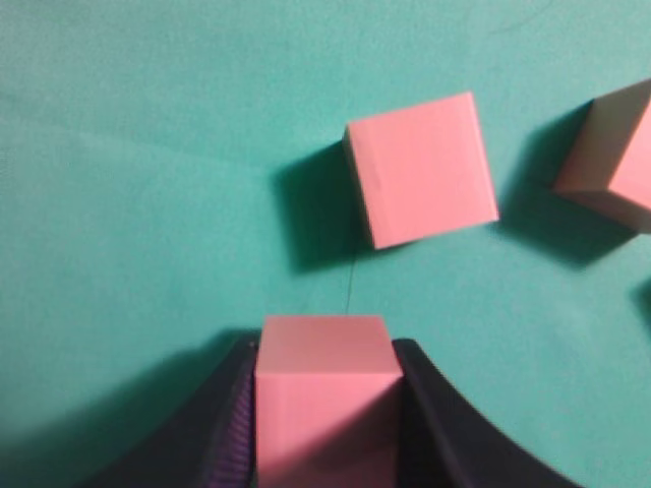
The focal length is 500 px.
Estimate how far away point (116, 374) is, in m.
0.149
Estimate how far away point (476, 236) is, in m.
0.148
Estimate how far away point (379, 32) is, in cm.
14.6
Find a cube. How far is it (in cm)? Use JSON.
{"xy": [329, 373], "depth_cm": 10.1}
